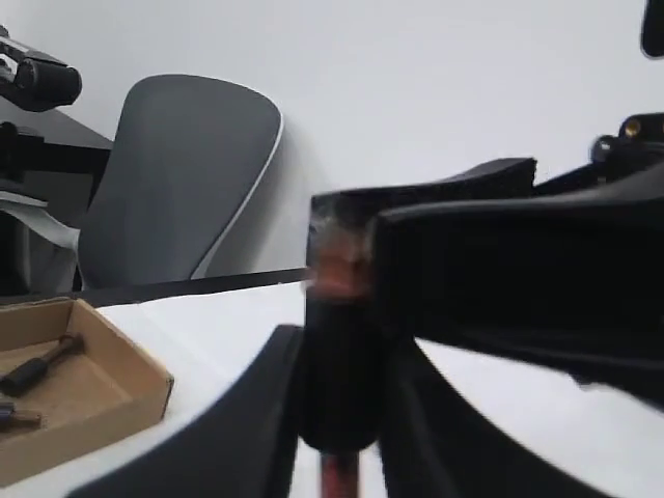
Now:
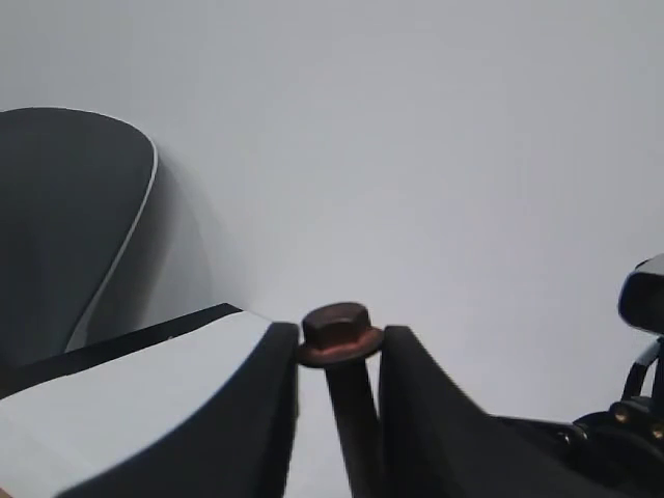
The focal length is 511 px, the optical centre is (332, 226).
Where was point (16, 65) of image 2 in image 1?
[169, 37]
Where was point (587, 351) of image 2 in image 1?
out of view
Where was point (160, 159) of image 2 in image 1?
[285, 126]
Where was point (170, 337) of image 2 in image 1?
[280, 282]
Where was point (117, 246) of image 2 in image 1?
[241, 199]
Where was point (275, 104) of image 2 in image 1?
[400, 77]
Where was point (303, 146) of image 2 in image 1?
[422, 119]
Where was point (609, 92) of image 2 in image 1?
out of view
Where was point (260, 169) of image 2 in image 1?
[378, 140]
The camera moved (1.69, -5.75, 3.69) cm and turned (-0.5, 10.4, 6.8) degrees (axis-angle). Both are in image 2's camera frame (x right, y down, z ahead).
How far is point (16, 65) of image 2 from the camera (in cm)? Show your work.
Same point in image 1: (169, 37)
Lens distortion: small
With the camera's turn undone = (169, 37) rotated by (0.5, -10.4, -6.8) degrees = (34, 44)
Disparity in y = 44 - 65 = -21 px
Pixels from centre = 44 - 226 = -182 px
Depth = (focal length * move down - pixels from centre * move ahead) / disparity = (511 * (-5.75) - (-182) * 3.69) / (-21) = (-2938.25 - (-671.58)) / (-21) = -2266.67 / (-21) = 107.9 cm
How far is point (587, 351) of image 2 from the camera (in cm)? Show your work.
Same point in image 1: out of view, so can't triangulate
Depth: about 57.9 cm
